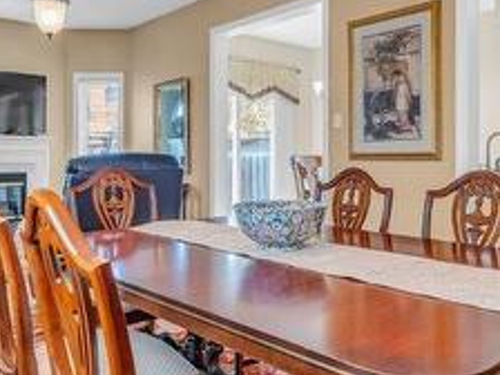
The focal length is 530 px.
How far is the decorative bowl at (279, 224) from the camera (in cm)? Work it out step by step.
Edges: (235, 219), (324, 219)
Actual span ≈ 28.4 cm
Apparent span = 324 − 235 = 89 px
Distance from the camera = focal length × actual span ÷ apparent span = 530 × 28.4 ÷ 89 = 169.1 cm
